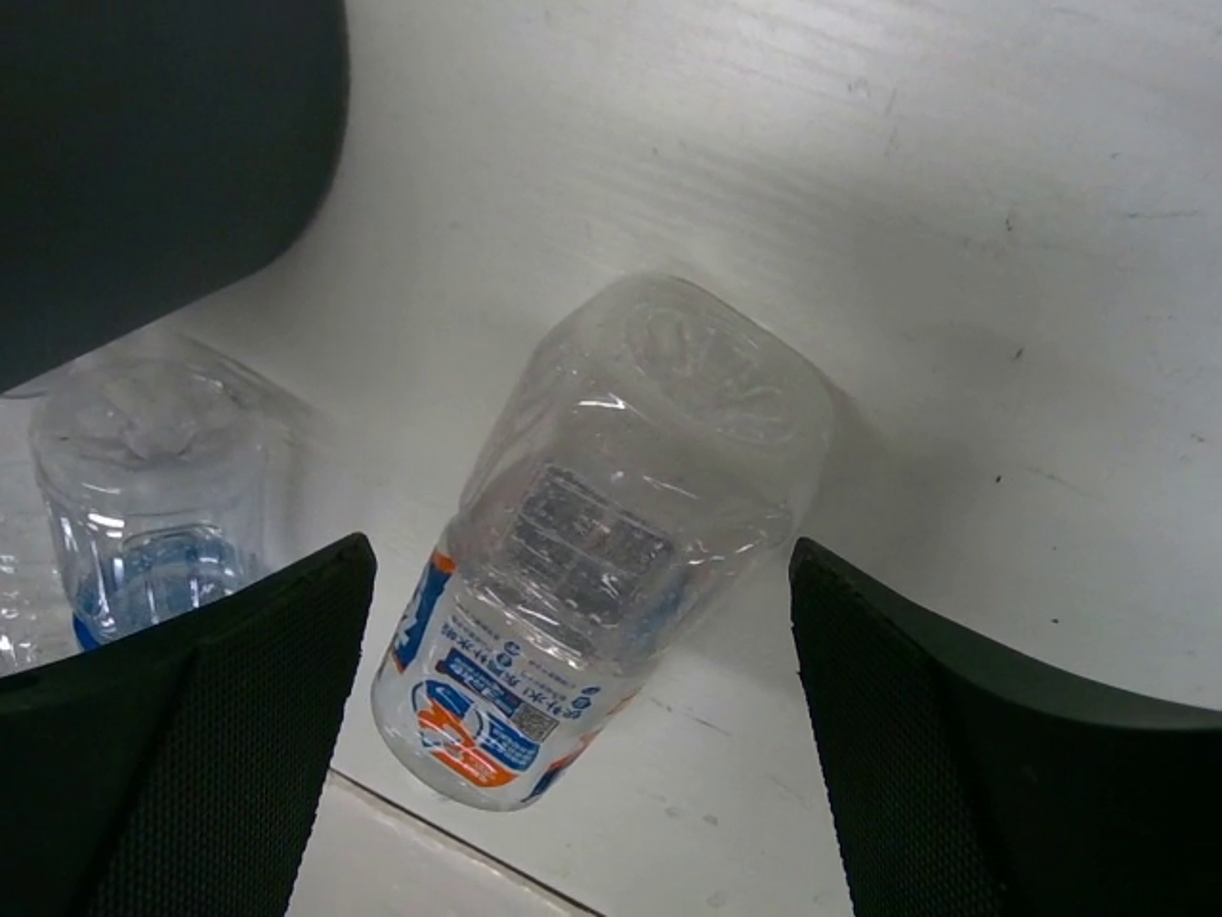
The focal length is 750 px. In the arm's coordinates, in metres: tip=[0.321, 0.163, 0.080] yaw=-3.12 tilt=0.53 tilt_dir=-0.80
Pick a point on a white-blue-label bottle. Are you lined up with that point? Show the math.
White-blue-label bottle: at (592, 556)
Where the gripper would land: (620, 500)
Offset right in the image: about -0.004 m
Offset up in the image: about -0.013 m
Image right, in the arm's axes = (cos(yaw), sin(yaw)) = (cos(-3.12), sin(-3.12)) = (-1.000, -0.022)
Image up, in the arm's axes = (-sin(yaw), cos(yaw)) = (0.022, -1.000)
Move = offset right * image right + offset up * image up = -0.004 * (-1.000, -0.022) + (-0.013) * (0.022, -1.000) = (0.004, 0.013) m
Target = tip + move = (0.321, 0.163) + (0.004, 0.013) = (0.325, 0.176) m
Distance to move = sqrt(0.004^2 + 0.013^2) = 0.014 m
Lined up (within 0.02 m)? 0.014 < 0.02, so yes
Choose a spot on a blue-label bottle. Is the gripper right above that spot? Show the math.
Blue-label bottle: at (144, 497)
Where the gripper would land: (620, 500)
Offset right in the image: about -0.212 m
Offset up in the image: about -0.065 m
Image right, in the arm's axes = (cos(yaw), sin(yaw)) = (cos(-3.12), sin(-3.12)) = (-1.000, -0.022)
Image up, in the arm's axes = (-sin(yaw), cos(yaw)) = (0.022, -1.000)
Move = offset right * image right + offset up * image up = -0.212 * (-1.000, -0.022) + (-0.065) * (0.022, -1.000) = (0.211, 0.070) m
Target = tip + move = (0.321, 0.163) + (0.211, 0.070) = (0.532, 0.233) m
Distance to move = sqrt(0.211^2 + 0.070^2) = 0.222 m
Lined up (within 0.02 m)? 0.222 >= 0.02, so no
